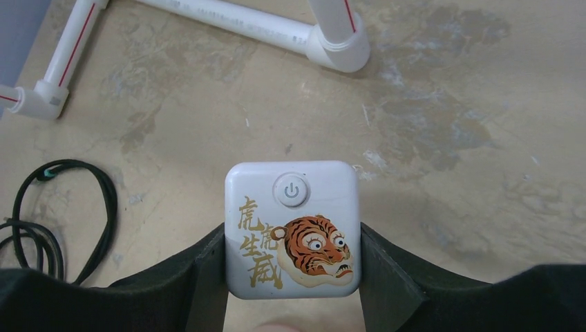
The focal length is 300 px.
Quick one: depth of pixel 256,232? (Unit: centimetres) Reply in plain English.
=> The distance between the lens and pixel 256,232 is 11.9 cm.
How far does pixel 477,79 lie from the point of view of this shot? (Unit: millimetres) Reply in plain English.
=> Pixel 477,79 is at a depth of 225 mm.
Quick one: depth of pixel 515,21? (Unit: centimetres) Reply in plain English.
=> Along the camera's viewing axis, pixel 515,21 is 22.1 cm out.
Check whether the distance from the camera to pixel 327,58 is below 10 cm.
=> No
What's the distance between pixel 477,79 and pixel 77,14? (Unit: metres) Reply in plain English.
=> Measured point to point, pixel 477,79 and pixel 77,14 are 0.462 m apart.
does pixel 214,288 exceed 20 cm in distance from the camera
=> No
